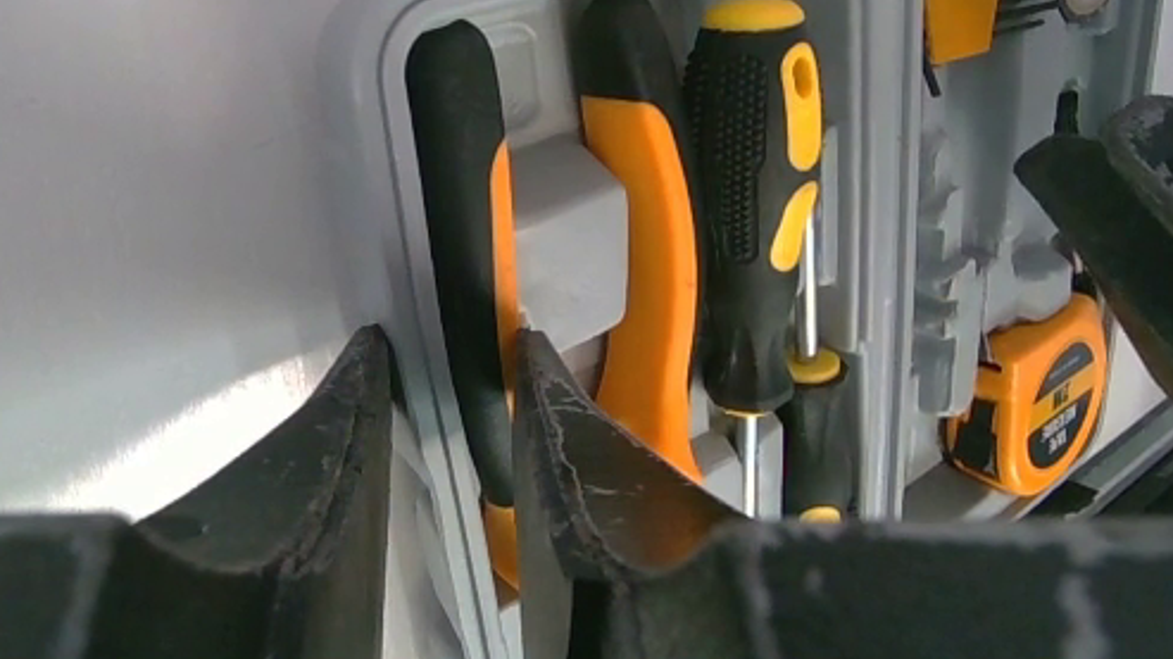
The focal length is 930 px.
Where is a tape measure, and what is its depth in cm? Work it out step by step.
Location: (1026, 427)
Opposite edges: (988, 484), (1087, 297)
Span in pixels = √((1087 - 988)² + (484 - 297)²) = 212 px
True span ≈ 6.4 cm
Depth = focal length · true span / span in pixels = 930 · 6.4 / 212 = 28.1 cm
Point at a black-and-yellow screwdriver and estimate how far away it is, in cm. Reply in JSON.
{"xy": [753, 70], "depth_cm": 15.5}
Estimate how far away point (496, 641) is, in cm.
16.1
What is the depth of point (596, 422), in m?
0.104
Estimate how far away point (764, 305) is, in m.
0.176
